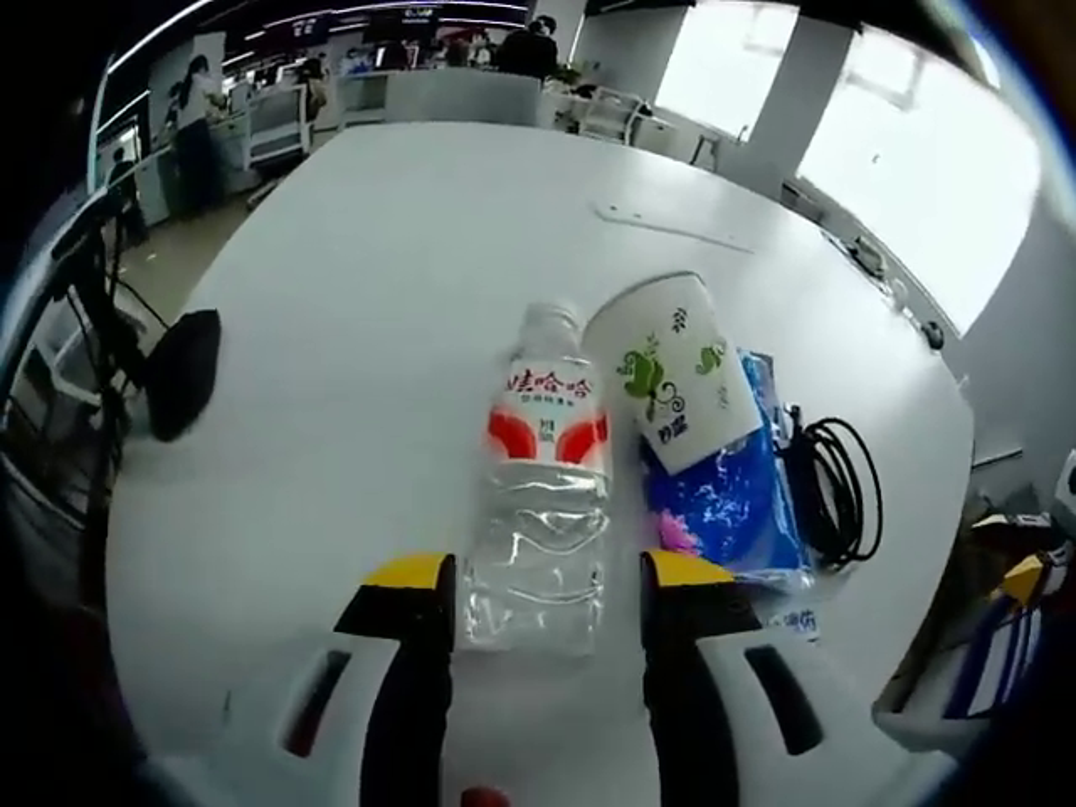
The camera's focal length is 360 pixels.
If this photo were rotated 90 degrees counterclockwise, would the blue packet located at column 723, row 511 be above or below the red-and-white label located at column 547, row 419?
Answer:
above
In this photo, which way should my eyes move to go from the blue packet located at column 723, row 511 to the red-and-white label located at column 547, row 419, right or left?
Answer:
left
